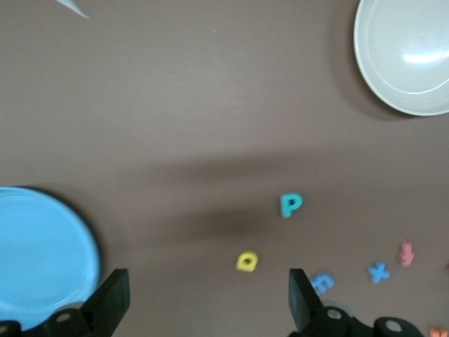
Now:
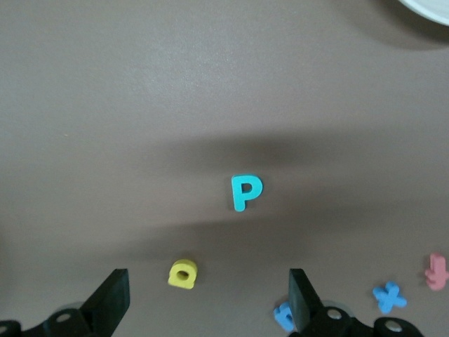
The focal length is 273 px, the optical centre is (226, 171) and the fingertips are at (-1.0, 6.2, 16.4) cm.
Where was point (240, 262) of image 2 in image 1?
[286, 251]
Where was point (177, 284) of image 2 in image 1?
[242, 269]
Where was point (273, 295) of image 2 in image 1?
[310, 270]
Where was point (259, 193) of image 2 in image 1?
[300, 204]
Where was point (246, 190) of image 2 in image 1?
[291, 203]
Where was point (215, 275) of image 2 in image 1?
[269, 261]
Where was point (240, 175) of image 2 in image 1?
[288, 194]
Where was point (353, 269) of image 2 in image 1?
[355, 254]
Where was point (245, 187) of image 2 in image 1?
[291, 202]
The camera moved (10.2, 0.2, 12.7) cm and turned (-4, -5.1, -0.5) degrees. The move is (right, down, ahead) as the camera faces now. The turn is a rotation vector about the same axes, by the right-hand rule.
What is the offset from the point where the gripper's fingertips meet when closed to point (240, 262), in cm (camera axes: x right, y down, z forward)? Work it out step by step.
Match in image 1: (286, 251)
Lens distortion: small
Without the rotation = (286, 251) rotated by (4, 5.1, 0.5) degrees = (310, 233)
Parallax in x = 310 - 240 = 70 px
Pixels from centre = 310 - 226 = 84 px
Depth = (focal length · move right - pixels from centre · move ahead) / parallax = (273 · 10.2 - 84 · 12.7) / 70 = (2784.6 - 1066.8) / 70 = 1717.8 / 70 = 24.5 cm
Right of the camera = (x - centre x) · depth / focal length = (240 - 226) · 24.5 / 273 = 1.3 cm
Down from the camera = (y - centre y) · depth / focal length = (262 - 171) · 24.5 / 273 = 8.2 cm
Offset = (right, down, depth) - fingertips = (1.3, 8.2, 24.5) - (-1.0, 6.2, 16.4) = (2.3, 2.0, 8.1) cm
Would the fingertips close on that exact spot? no
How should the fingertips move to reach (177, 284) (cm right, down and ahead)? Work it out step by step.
Match in image 1: (242, 269)
Lens distortion: small
Without the rotation = (242, 269) rotated by (4, 5.1, 0.5) degrees = (265, 249)
Parallax in x = 265 - 177 = 88 px
Pixels from centre = 265 - 226 = 39 px
Depth = (focal length · move right - pixels from centre · move ahead) / parallax = (273 · 10.2 - 39 · 12.7) / 88 = (2784.6 - 495.3) / 88 = 2289.3 / 88 = 26.0 cm
Right of the camera = (x - centre x) · depth / focal length = (177 - 226) · 26.0 / 273 = -4.7 cm
Down from the camera = (y - centre y) · depth / focal length = (284 - 171) · 26.0 / 273 = 10.8 cm
Offset = (right, down, depth) - fingertips = (-4.7, 10.8, 26.0) - (-1.0, 6.2, 16.4) = (-3.7, 4.6, 9.6) cm
Would the fingertips close on that exact spot? no
